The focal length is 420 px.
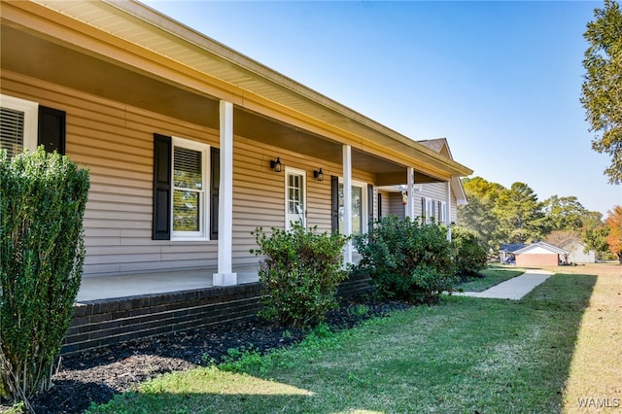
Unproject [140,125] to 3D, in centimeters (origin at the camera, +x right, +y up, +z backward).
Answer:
(-245, 117, -599)

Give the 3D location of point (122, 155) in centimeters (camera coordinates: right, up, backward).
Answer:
(-261, 71, -578)

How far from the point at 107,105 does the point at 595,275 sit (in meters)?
14.2

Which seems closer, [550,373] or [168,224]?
[550,373]

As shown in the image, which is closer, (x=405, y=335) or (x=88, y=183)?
(x=88, y=183)

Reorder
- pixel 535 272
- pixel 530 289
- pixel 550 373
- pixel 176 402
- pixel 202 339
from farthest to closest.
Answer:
pixel 535 272 → pixel 530 289 → pixel 202 339 → pixel 550 373 → pixel 176 402

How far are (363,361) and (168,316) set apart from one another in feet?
6.35

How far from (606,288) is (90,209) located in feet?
34.1

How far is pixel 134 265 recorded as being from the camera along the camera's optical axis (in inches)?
233

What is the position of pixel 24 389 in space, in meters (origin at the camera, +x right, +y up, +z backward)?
(-1.66, -1.06, -2.42)

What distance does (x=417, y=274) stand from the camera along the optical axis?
257 inches

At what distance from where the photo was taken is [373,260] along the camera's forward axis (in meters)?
6.91

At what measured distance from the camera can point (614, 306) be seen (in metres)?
6.62

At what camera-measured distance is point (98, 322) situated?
3518 millimetres

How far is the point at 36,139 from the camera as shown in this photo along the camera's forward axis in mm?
4840

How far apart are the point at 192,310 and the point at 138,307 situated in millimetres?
620

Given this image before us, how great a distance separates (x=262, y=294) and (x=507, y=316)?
3436 mm

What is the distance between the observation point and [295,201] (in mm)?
9305

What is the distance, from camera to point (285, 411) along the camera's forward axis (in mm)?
2555

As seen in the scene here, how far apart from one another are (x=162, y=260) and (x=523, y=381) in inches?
196

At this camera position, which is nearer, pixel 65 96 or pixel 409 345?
pixel 409 345

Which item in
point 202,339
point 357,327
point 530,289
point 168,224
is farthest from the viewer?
point 530,289

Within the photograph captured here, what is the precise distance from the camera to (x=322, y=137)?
6.93 meters
